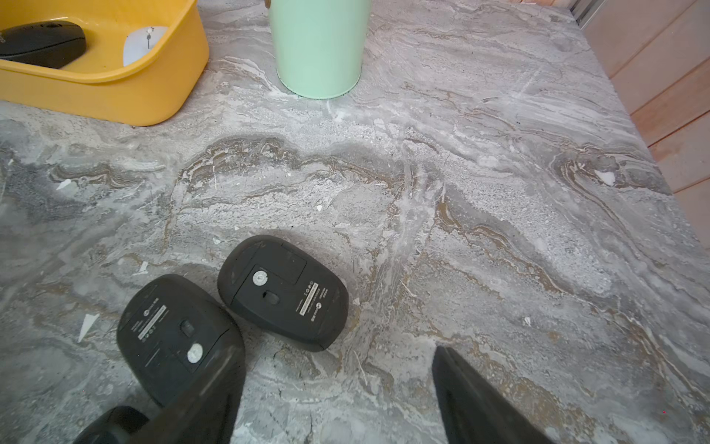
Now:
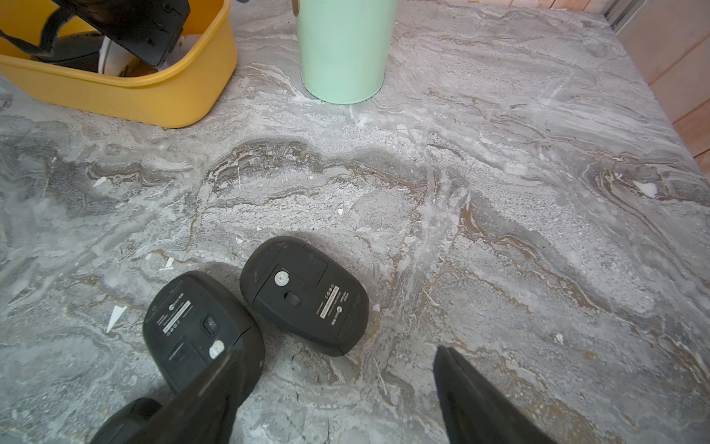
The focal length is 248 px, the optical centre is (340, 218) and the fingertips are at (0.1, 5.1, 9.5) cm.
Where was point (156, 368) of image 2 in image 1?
[133, 375]
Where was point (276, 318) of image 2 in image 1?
[255, 317]
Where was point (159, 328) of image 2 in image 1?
[134, 334]
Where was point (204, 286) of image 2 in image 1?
[180, 289]
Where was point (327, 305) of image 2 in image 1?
[307, 301]
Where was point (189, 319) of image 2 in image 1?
[165, 324]
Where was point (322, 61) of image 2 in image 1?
[297, 54]
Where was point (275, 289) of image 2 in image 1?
[253, 289]
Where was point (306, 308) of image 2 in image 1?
[286, 306]
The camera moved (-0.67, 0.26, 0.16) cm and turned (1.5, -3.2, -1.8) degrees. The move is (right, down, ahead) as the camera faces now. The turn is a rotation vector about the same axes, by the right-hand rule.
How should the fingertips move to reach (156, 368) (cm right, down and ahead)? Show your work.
Same point in image 1: (133, 375)
Lens distortion: small
Without the rotation = (133, 375) rotated by (-1.5, 3.2, 1.8) degrees = (148, 371)
Parallax in x = 148 − 156 = -8 px, too small to triangulate
Estimated depth ≈ 18.5 cm
Right of the camera ≈ -13.7 cm
Down from the camera ≈ 10.4 cm
From the fingertips = (right, down, depth) − fingertips = (-13.7, 10.4, 18.5) − (0.1, 5.1, 9.5) = (-13.8, 5.3, 9.0) cm
Would closing now pinch that exact spot? no
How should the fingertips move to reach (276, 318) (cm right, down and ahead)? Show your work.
Same point in image 1: (255, 317)
Lens distortion: small, but non-square pixels can throw off triangulation
Estimated depth ≈ 17.3 cm
Right of the camera ≈ -4.5 cm
Down from the camera ≈ 6.4 cm
From the fingertips = (right, down, depth) − fingertips = (-4.5, 6.4, 17.3) − (0.1, 5.1, 9.5) = (-4.6, 1.3, 7.8) cm
Would closing now pinch that exact spot? no
